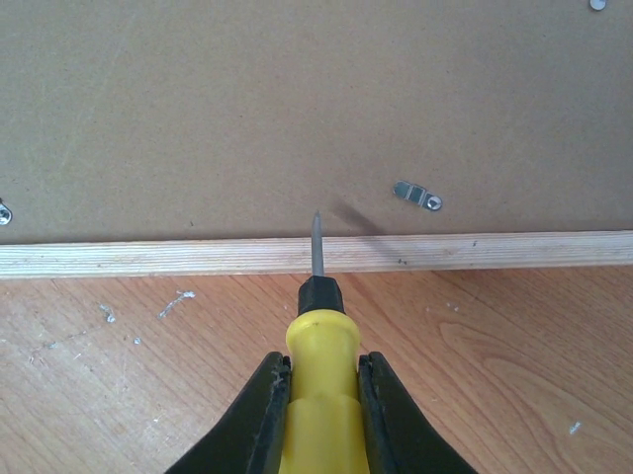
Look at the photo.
If I'm looking through this camera, how far away is the screwdriver near (318,395) in meters?
=> Approximately 0.070 m.
Camera-to-spot at (25,200) range in meters?
=> That's 0.187 m.
In this picture, how far from the camera is the spot at (559,178) in meters?
=> I'd say 0.190 m.
Could you estimate how far the spot at (484,79) is from the camera in meters?
=> Roughly 0.196 m.
Looking at this photo, what's the depth of the spot at (432,283) in meters?
=> Roughly 0.184 m.
